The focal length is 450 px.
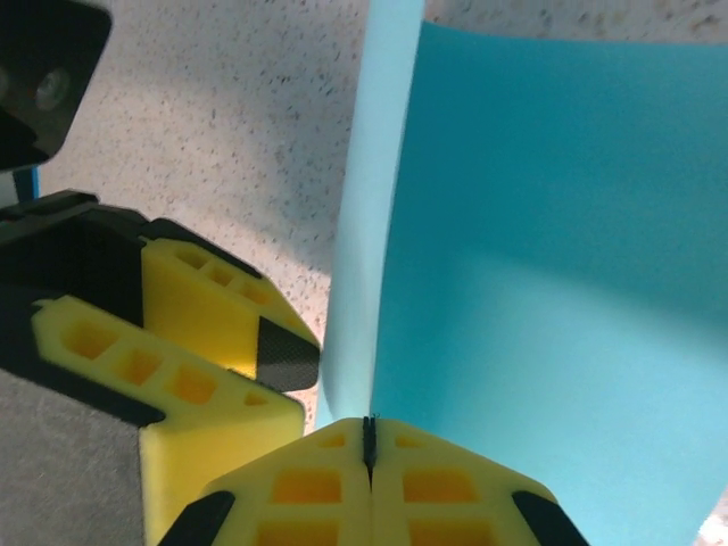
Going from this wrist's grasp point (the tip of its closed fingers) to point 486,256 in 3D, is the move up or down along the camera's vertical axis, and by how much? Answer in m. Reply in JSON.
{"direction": "up", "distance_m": 0.041}

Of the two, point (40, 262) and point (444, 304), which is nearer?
point (40, 262)

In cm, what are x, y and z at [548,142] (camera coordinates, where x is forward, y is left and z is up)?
(12.5, -5.2, 3.8)

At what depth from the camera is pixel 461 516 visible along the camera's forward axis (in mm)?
58

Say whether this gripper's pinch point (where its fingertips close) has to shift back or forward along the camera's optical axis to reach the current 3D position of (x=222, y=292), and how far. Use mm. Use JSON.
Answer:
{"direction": "forward", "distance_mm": 41}

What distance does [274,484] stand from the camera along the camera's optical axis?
0.221 feet

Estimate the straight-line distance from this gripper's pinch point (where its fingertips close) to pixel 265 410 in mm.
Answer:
25

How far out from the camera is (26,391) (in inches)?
3.04

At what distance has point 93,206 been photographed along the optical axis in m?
0.146

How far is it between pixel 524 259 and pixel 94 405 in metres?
0.115

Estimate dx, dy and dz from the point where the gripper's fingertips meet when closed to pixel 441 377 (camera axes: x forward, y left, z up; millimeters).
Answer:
(66, -26, -1)

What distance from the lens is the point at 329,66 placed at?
180mm

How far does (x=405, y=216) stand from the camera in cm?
16.1

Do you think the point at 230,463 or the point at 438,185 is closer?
the point at 230,463

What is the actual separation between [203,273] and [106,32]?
0.222ft

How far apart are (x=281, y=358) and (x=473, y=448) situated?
0.074 metres

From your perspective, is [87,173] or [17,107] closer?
[17,107]

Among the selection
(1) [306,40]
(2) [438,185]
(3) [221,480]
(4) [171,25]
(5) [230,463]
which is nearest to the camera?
(3) [221,480]

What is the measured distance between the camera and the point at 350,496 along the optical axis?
0.062 m

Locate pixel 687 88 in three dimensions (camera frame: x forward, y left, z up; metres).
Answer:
(0.103, -0.075, 0.044)

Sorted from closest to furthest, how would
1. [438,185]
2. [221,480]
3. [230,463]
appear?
[221,480] → [230,463] → [438,185]

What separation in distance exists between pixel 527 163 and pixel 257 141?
0.452ft

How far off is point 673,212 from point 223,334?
128 mm

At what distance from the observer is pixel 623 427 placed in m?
0.120

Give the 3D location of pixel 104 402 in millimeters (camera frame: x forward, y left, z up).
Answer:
(81, 48, -23)

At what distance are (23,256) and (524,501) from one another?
0.416ft

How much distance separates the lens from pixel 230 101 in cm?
23.0
